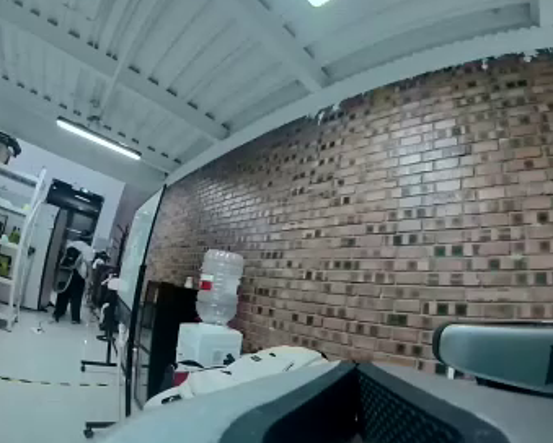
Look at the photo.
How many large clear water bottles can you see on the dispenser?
There is one.
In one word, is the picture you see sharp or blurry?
Blurry
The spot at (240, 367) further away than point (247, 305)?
no
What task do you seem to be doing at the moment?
No clear task is visible; the view just shows a workspace beside a brick wall.
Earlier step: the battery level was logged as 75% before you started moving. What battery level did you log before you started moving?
75%
